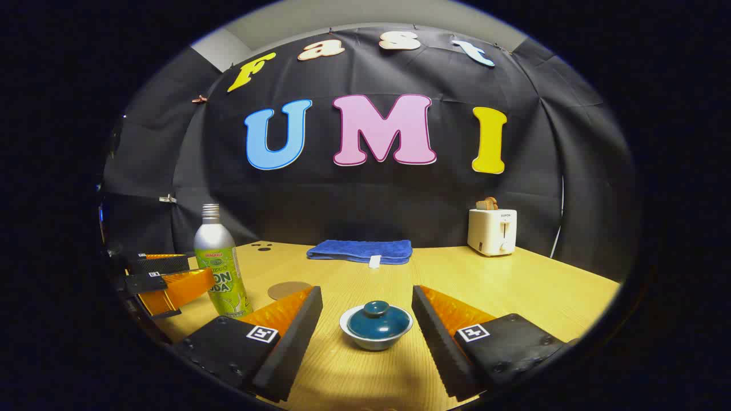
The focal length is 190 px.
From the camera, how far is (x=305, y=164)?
674 millimetres

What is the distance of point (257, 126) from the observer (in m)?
0.64

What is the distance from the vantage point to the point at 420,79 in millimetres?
540

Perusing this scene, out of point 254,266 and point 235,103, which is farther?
point 235,103

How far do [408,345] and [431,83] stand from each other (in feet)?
2.91

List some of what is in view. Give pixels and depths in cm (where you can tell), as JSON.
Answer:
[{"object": "folded blue cloth", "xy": [360, 252], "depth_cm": 61.6}, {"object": "round brown coaster", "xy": [289, 290]}, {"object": "table", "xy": [514, 285]}, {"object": "bottle", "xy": [220, 266], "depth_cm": 17.4}]

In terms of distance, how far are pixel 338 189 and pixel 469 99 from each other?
698 mm

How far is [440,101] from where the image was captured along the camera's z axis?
55.6cm

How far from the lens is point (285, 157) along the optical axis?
2.189 feet

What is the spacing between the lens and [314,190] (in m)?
0.70

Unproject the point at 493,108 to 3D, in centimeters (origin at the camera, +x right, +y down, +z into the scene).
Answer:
(53.6, -48.9, 51.5)

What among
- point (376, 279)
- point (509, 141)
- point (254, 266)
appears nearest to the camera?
point (376, 279)

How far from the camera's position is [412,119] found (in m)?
0.59

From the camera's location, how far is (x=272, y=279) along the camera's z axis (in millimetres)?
389

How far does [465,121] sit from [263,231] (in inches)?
41.22

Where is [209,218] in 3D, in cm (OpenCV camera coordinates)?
(-21.3, 1.2, 18.0)

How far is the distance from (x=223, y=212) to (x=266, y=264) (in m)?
0.57

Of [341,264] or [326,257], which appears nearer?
[341,264]
